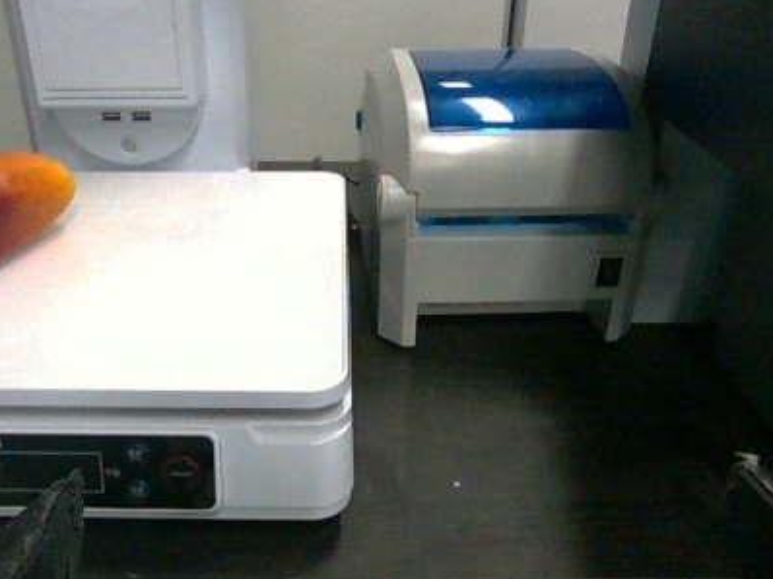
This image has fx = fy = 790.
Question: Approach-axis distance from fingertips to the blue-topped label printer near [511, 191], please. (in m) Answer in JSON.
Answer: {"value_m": 0.384}

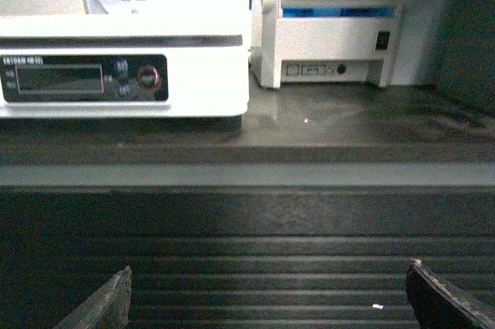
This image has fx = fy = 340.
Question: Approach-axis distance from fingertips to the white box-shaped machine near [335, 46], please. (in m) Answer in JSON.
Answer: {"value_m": 0.388}

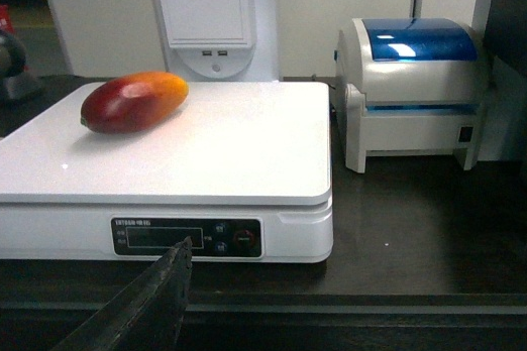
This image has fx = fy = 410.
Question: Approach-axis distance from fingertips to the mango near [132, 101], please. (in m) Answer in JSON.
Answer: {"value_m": 0.308}

